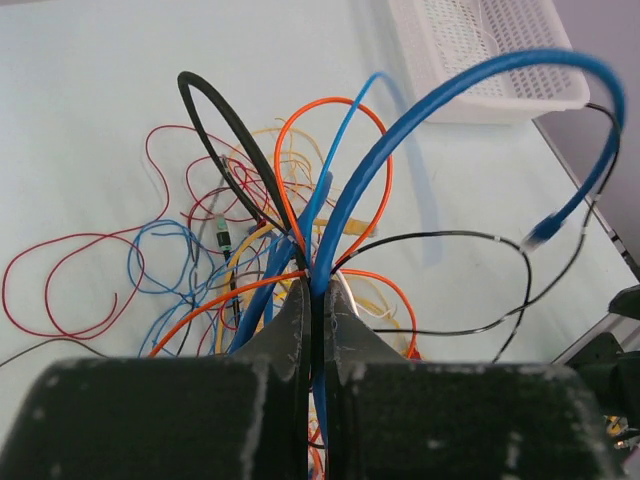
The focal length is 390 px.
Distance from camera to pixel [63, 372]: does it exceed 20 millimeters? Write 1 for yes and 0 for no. 1
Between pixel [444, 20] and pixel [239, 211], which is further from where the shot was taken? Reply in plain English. Pixel [444, 20] sits farther back.
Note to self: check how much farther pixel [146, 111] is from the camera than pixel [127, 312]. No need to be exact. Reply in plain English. About 74 millimeters further away.
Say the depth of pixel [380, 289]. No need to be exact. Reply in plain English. I'd say 482 millimeters.
